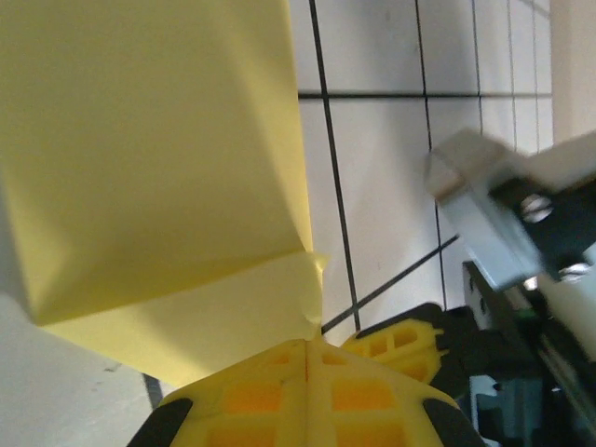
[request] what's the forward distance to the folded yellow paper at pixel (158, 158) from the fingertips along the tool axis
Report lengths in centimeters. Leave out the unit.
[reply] 4
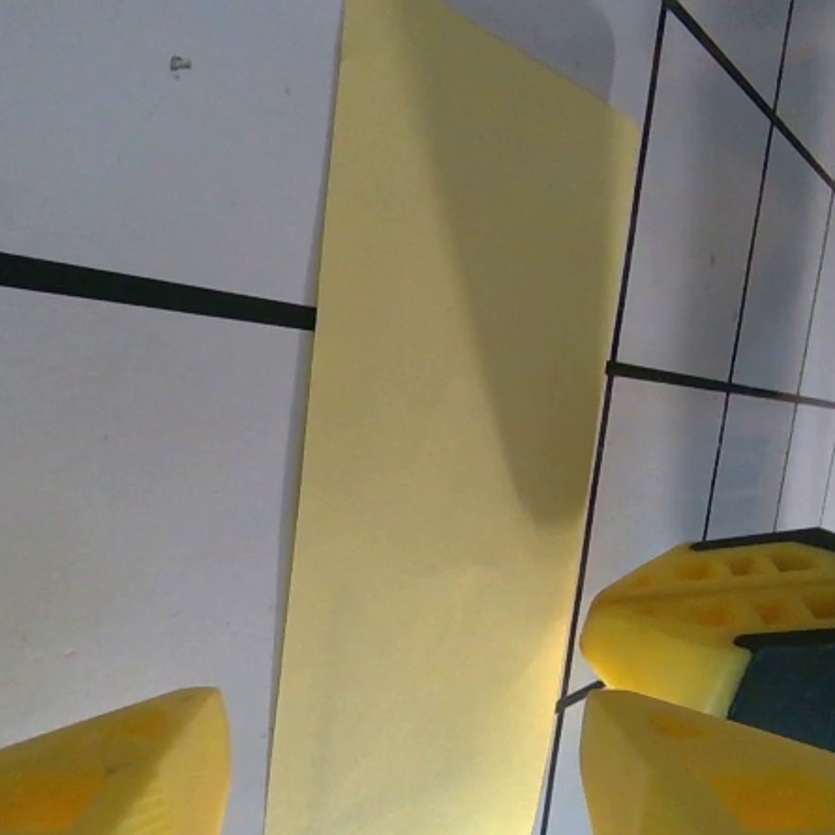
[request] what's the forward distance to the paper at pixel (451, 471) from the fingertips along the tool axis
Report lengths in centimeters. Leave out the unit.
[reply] 7
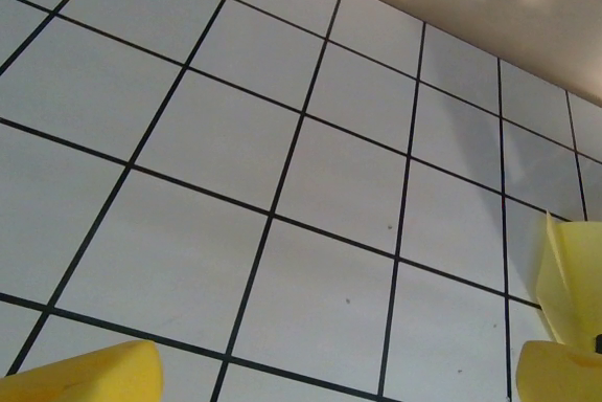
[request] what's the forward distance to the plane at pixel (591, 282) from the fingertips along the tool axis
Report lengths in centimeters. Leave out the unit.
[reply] 23
